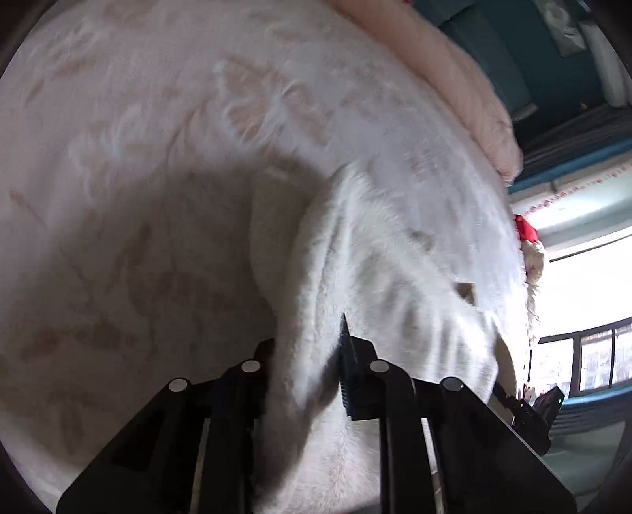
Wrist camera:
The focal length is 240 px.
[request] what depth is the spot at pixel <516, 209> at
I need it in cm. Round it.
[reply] about 149 cm
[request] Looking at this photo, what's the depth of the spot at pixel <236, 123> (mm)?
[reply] about 158 mm
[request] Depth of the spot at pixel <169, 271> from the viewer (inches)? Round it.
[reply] about 4 in
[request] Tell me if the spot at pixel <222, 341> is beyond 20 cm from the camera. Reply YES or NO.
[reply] NO
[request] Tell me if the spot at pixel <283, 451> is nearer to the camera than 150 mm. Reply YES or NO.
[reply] YES
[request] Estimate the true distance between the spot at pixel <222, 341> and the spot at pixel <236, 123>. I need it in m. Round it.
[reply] about 0.15 m
